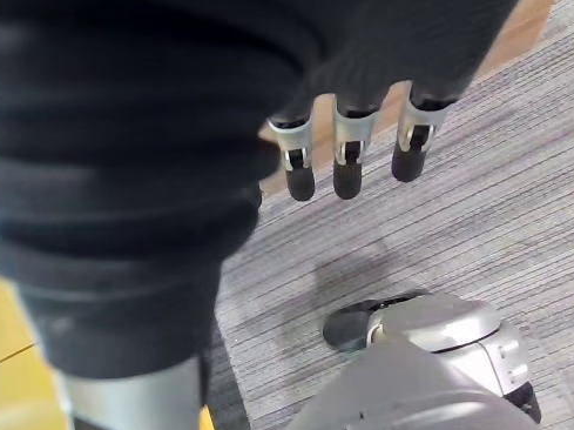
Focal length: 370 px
Please compute the straight-line distance between the spot at pixel (268, 373) and the spot at pixel (39, 154). (in centimetres) Answer: 59.4
Please give distance of the spot at pixel (541, 321) from the spot at pixel (211, 256). (in centimetres) Answer: 59.3
The spot at pixel (211, 256): more than 4 cm from the lens or not? Answer: yes
What depth would a depth sensor at the camera report for the spot at pixel (277, 301) (centimetres)? Answer: 59.8
How do the spot at pixel (146, 424) and the spot at pixel (268, 373) compare, which is closer to the camera? Answer: spot at pixel (146, 424)
How much more distant than the spot at pixel (39, 154) is the spot at pixel (541, 321) (centimetres)? Answer: 45.7
